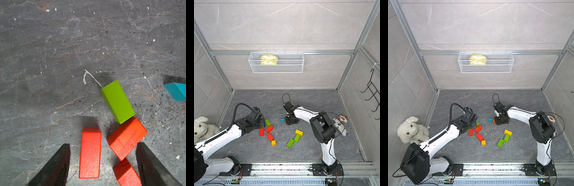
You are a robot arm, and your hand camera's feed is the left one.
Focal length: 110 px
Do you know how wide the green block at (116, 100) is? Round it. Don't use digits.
three centimetres
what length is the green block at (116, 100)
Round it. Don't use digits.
six centimetres
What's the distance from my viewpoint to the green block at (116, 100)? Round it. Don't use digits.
eighteen centimetres
